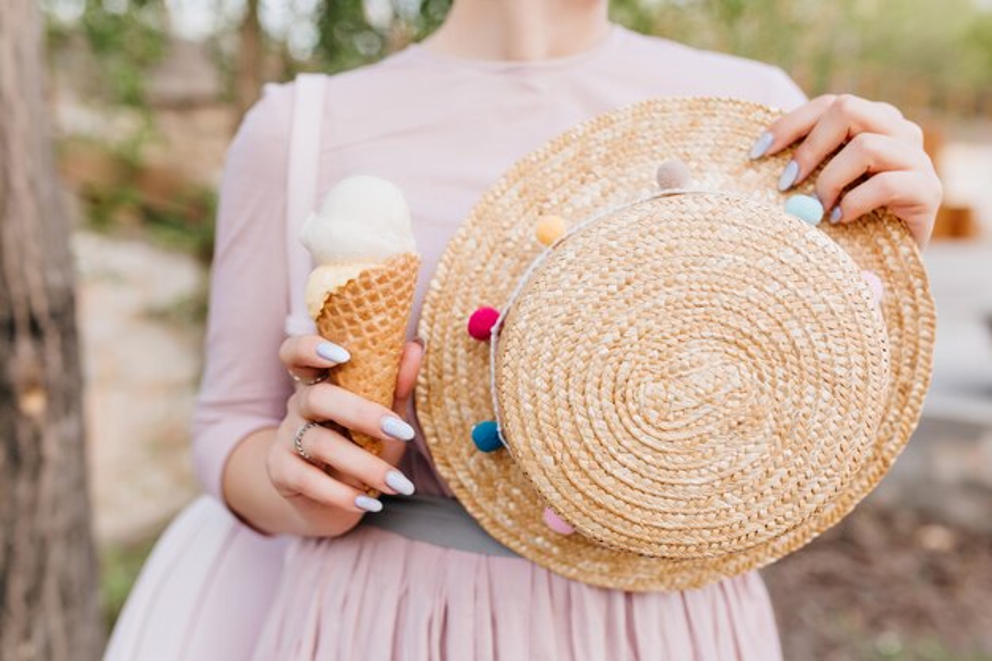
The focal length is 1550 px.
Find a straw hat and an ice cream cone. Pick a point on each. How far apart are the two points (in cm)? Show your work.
Straw hat: pixel (669, 351), depth ≈ 94.6 cm
Ice cream cone: pixel (371, 330), depth ≈ 94.9 cm
Difference in the image plane ≈ 18.2 cm
Depth difference = 94.9 − 94.6 = 0.3 cm
Total distance = √(difference in the image plane² + depth difference²) = √(18.2² + 0.3²) = 18.2 cm
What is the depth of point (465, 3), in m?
1.151
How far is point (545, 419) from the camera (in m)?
0.941
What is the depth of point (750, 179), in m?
1.021
